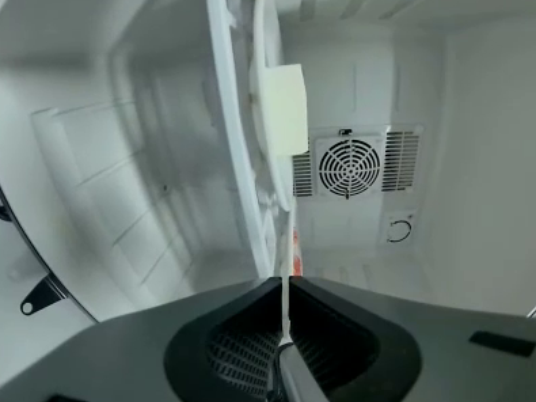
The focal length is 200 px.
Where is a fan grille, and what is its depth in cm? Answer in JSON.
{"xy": [349, 165], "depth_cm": 25.6}
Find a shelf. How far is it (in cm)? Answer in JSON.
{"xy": [225, 106], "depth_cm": 8.0}
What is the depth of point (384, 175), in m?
0.268
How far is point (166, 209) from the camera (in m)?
0.259
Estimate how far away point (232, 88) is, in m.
0.077
